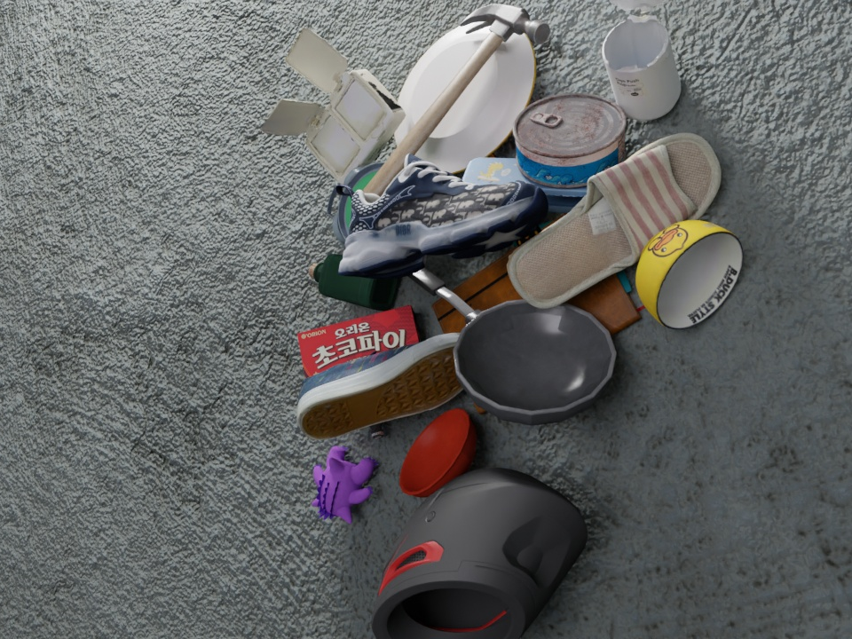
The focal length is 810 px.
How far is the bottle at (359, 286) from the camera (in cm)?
111.5
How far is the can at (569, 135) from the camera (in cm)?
94.8
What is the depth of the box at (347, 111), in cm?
111.5
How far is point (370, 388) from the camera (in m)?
0.960
